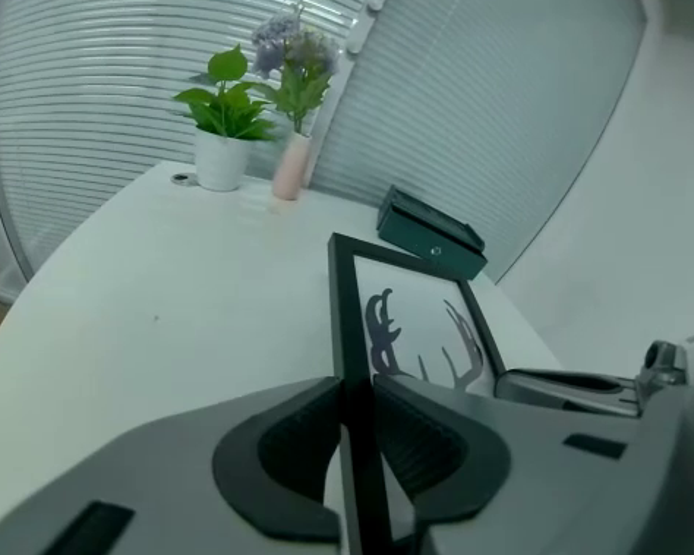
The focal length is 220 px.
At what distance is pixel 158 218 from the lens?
234 mm

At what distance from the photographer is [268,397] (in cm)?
8.3

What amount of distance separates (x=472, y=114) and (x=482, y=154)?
0.132 m

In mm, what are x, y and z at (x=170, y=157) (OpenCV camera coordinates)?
(-385, -258, 373)

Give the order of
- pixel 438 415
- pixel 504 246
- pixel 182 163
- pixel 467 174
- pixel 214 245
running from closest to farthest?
pixel 438 415 → pixel 214 245 → pixel 182 163 → pixel 467 174 → pixel 504 246

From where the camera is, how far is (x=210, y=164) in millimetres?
301

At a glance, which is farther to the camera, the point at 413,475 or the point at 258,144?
the point at 258,144

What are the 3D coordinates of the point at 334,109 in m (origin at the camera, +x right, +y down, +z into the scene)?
(-0.029, -0.355, 0.398)

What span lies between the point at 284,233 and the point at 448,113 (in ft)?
1.700

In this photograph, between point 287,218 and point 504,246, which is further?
point 504,246

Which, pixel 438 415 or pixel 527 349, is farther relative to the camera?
pixel 527 349

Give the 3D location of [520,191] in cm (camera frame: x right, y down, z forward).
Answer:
(65.6, -33.1, 66.9)

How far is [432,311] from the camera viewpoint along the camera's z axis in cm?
16.5

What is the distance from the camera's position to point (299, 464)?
0.236 feet

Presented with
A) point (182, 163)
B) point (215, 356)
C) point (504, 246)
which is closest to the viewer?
point (215, 356)

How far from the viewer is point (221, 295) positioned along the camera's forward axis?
0.195 metres

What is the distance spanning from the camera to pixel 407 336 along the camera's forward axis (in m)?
0.144

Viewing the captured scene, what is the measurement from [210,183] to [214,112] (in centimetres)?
11.6

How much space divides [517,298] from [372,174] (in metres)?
0.994

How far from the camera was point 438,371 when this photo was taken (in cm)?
13.8

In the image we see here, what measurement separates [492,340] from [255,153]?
1.765ft

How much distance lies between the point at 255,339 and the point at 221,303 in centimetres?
4.8

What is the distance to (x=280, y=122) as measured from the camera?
34.4cm
